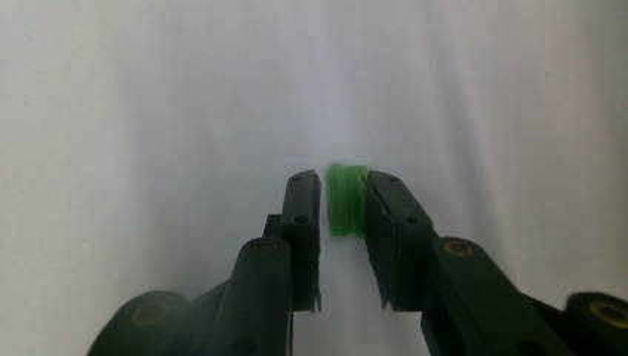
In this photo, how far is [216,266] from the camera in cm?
12.0

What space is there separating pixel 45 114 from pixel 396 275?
13.6 cm

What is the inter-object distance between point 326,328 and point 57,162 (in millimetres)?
119

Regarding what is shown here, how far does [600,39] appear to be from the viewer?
0.373 feet

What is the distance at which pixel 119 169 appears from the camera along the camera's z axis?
0.12 meters

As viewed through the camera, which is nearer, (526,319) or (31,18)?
(526,319)

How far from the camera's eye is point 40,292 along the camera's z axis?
12.1 cm

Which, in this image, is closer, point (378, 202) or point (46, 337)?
point (378, 202)

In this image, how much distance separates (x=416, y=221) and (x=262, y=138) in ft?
0.22

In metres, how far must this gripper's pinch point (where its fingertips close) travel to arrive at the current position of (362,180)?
0.01

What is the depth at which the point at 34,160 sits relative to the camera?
12.0 centimetres

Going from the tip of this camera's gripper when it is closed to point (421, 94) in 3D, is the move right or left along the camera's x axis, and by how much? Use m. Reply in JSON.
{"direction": "right", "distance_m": 0.030}

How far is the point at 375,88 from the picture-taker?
11.7 centimetres

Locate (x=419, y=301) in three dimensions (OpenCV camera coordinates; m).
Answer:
(0.023, 0.027, 0.070)

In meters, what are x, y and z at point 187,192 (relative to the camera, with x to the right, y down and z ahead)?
(-0.047, 0.006, 0.119)

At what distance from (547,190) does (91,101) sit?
0.17 m

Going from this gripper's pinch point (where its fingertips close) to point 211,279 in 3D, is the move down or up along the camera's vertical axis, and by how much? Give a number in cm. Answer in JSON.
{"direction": "down", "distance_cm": 3.2}

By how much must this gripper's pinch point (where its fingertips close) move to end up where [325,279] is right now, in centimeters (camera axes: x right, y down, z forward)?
(-0.4, 3.1, 0.7)

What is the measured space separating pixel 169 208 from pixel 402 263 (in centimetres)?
8.9

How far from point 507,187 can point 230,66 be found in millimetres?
110

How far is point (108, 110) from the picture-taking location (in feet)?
0.39

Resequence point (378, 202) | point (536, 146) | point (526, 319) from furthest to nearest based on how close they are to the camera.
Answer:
1. point (536, 146)
2. point (378, 202)
3. point (526, 319)

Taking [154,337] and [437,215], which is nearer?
[154,337]

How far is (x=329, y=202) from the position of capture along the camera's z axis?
10.1 centimetres

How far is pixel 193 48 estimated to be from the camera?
118 millimetres

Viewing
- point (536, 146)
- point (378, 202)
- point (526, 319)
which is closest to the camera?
point (526, 319)

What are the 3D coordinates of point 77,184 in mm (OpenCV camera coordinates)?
(-89, 3, 120)
